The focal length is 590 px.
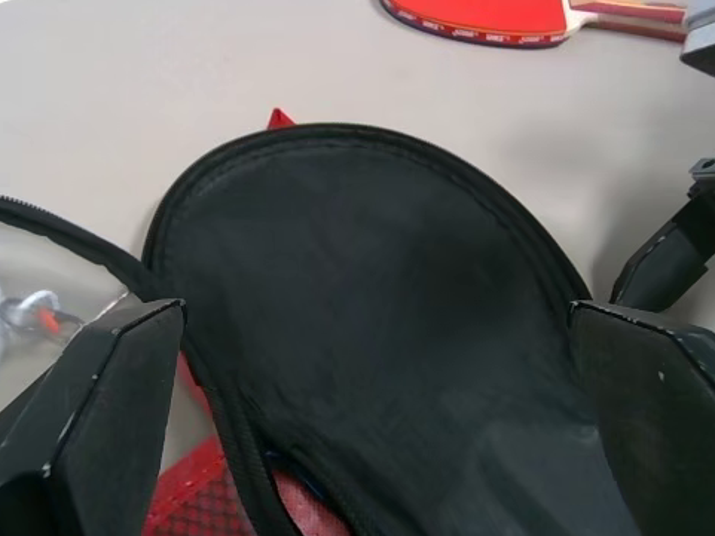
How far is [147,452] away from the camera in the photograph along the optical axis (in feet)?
0.265

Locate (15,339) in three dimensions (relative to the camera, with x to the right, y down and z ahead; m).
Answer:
(-0.115, 0.024, 0.191)

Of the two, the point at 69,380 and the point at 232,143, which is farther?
the point at 232,143

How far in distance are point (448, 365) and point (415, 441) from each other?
3.4 centimetres

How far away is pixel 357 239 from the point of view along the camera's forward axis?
0.251 metres

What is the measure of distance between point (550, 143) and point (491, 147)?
0.037 meters

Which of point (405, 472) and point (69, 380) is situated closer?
point (69, 380)

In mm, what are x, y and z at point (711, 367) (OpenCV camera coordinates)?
(43, 12, 72)

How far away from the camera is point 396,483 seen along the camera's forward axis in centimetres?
17.7

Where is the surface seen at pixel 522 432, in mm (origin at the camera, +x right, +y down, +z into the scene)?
(55, 55, 199)

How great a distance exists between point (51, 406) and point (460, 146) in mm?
282

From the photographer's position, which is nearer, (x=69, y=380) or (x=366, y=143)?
(x=69, y=380)

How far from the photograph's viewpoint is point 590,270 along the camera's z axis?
264mm

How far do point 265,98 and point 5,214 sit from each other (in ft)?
0.511

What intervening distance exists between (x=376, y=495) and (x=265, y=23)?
0.338 metres

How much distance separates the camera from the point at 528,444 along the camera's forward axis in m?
0.196

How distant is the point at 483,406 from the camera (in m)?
0.204

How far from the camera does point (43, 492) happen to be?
5.8 centimetres

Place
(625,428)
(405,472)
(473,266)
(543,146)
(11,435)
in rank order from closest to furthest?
(11,435)
(625,428)
(405,472)
(473,266)
(543,146)

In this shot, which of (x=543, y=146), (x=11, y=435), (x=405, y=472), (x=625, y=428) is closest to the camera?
(x=11, y=435)

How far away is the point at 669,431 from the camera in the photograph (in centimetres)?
7.6

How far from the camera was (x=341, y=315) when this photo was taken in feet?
0.730

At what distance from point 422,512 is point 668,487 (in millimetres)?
109
